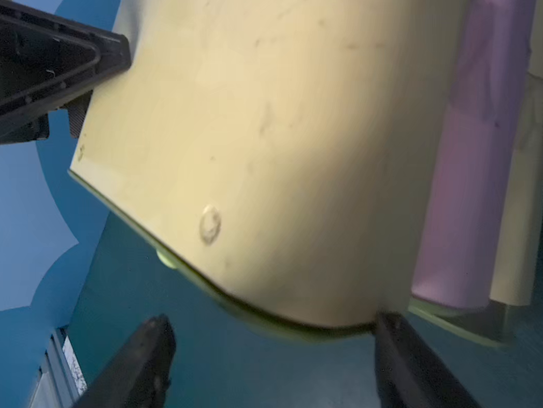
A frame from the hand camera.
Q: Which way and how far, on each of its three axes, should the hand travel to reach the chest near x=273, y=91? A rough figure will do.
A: 0 cm to the left / 6 cm up / 4 cm forward
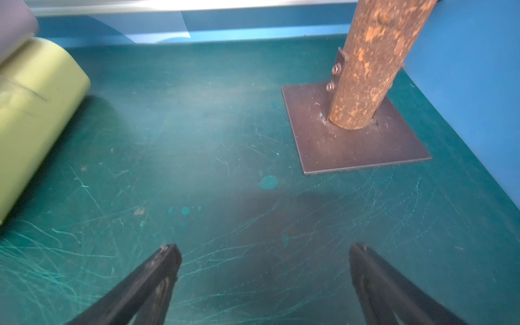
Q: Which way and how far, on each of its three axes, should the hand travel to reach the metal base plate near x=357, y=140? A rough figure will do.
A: 12 cm to the right / 1 cm up / 15 cm forward
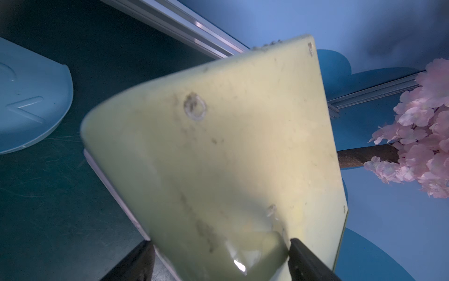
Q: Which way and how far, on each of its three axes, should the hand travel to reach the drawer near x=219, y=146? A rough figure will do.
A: 0 cm to the left / 6 cm up / 0 cm back
